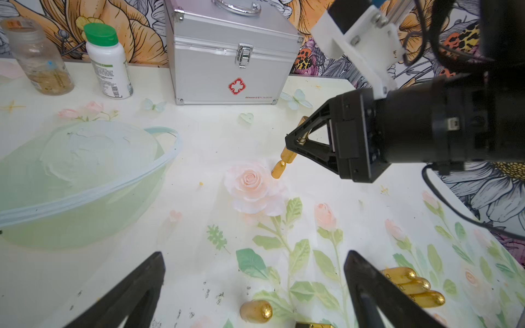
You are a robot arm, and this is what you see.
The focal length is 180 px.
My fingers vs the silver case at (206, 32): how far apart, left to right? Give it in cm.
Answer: left: 8.3 cm
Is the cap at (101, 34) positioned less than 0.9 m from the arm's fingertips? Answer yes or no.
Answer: yes
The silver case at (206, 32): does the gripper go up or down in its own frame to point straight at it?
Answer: up
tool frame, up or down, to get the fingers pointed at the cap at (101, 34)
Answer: up
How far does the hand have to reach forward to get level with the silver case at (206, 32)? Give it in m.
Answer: 0.300 m
